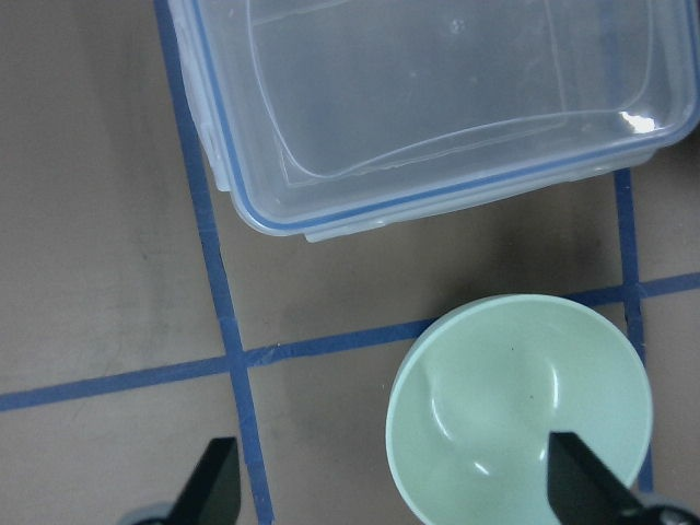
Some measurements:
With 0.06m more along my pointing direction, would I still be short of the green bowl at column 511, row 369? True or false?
true
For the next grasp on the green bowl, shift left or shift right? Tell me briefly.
Hmm, right.
